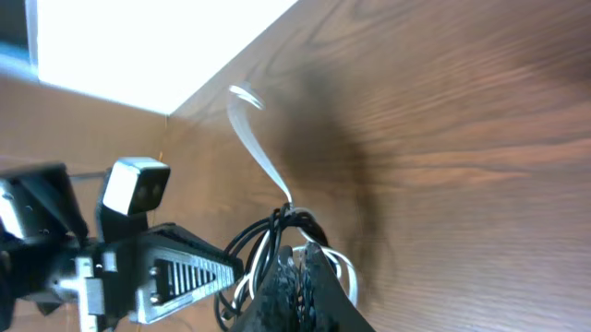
- point <546, 223> or point <266, 185> farther away: Point <266, 185>
- farther from lens, point <531, 119> or point <69, 160>: Point <69, 160>
- point <491, 234> observed depth: 23.6 cm
- camera proximity point <563, 40> vs point <367, 255>: Point <563, 40>
- Distance (point <491, 234>, point <563, 40>): 15.5 cm
